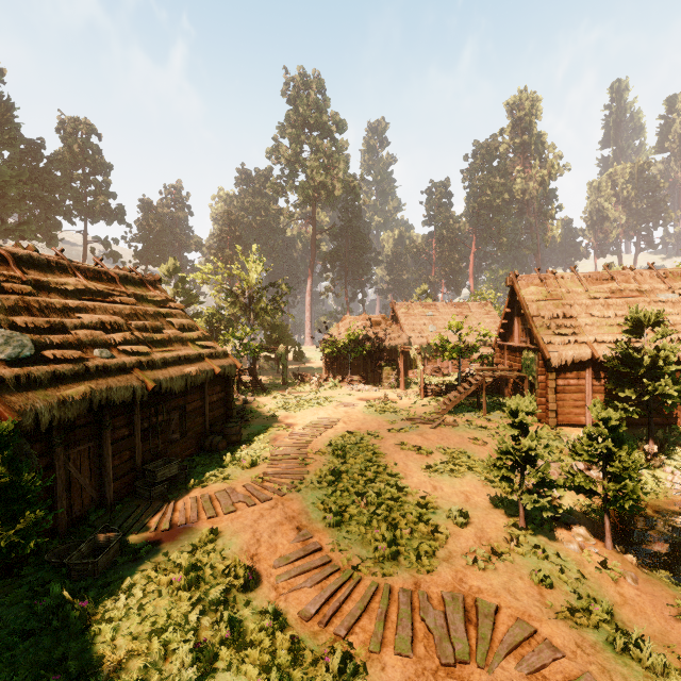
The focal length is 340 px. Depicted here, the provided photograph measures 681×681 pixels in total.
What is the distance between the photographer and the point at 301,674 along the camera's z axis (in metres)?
5.34

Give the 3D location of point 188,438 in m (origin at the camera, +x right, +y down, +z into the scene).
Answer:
(-6.06, 3.93, 13.61)

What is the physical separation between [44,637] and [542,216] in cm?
8858

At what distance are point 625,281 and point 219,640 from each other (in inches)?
938

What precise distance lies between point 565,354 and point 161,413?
58.0ft

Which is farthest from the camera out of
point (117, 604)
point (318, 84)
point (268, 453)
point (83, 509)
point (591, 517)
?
point (318, 84)

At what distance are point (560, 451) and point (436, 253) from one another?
64.2 m

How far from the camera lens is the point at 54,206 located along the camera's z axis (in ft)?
152

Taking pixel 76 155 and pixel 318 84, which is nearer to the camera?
pixel 76 155

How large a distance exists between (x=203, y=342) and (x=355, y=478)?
9.12 m

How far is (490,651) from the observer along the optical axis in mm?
5801

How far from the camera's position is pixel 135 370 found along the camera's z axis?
35.4ft

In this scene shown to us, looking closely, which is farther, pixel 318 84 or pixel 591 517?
pixel 318 84

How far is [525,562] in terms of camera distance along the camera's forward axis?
814 cm

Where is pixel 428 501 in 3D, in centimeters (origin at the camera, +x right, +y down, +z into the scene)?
(271, 497, 1050)

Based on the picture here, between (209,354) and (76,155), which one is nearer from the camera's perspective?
(209,354)

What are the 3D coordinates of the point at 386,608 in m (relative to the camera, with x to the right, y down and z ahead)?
(0.91, 5.24, 6.67)

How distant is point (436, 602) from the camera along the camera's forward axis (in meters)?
6.88

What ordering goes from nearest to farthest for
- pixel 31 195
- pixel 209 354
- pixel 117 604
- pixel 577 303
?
pixel 117 604
pixel 209 354
pixel 577 303
pixel 31 195

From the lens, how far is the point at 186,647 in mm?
5301

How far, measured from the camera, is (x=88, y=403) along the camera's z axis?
884cm

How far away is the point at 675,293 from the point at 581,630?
19.3m

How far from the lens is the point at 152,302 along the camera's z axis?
15.4m
